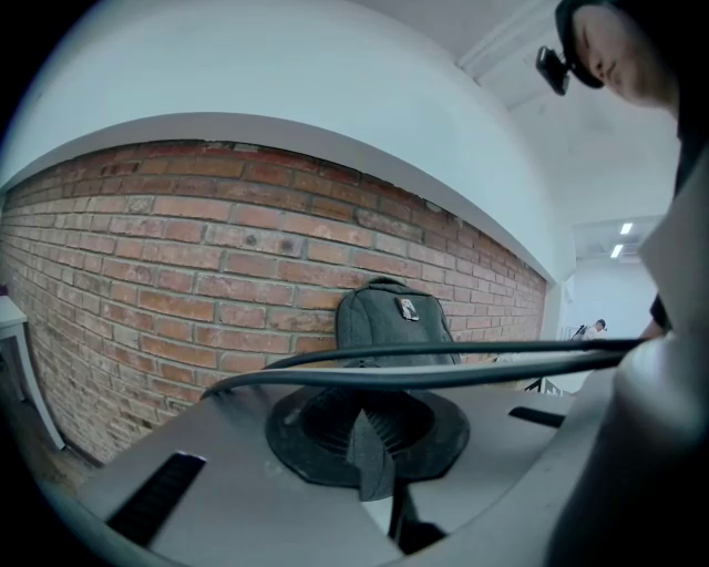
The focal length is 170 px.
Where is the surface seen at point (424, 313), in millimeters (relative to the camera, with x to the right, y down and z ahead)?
(169, 78, 382)

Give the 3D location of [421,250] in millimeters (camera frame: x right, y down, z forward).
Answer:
(219, -103, 523)

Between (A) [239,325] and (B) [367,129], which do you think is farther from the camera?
(A) [239,325]

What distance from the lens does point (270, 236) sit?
0.363 metres

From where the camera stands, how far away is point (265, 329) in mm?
359

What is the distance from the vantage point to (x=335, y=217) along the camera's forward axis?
41.8 centimetres

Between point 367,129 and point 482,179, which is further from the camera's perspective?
point 482,179

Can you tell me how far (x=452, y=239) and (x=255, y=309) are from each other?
27.01 inches

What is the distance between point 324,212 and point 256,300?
27.4 cm

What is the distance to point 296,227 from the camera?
0.384 metres

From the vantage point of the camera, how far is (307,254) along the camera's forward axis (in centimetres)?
39.6

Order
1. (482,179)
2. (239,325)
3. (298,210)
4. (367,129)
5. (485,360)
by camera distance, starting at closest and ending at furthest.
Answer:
(367,129) → (239,325) → (298,210) → (482,179) → (485,360)

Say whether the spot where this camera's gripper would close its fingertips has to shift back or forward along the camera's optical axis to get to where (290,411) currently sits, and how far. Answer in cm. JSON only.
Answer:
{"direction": "back", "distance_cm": 4.7}

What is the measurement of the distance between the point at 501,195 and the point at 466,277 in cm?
35.9

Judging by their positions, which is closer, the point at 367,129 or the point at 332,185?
the point at 367,129

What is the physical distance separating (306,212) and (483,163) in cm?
62.0

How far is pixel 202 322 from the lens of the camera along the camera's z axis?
0.995 feet

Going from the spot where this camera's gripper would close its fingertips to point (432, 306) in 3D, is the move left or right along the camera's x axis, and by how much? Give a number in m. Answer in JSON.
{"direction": "right", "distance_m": 0.191}

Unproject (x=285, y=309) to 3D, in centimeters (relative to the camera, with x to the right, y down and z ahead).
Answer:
(-16.5, 6.6, 37.7)

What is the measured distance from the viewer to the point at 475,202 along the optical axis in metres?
0.421

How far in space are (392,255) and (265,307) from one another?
37.0 cm

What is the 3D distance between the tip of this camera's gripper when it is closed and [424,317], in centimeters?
31.0

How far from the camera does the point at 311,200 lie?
1.295 ft

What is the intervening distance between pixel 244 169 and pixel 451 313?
80.5 centimetres

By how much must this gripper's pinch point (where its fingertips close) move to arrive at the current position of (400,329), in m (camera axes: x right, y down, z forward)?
(0.082, 0.041, 0.207)

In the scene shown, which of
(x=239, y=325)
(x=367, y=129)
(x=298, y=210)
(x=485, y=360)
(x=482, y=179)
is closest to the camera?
(x=367, y=129)

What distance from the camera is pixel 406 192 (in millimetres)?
497
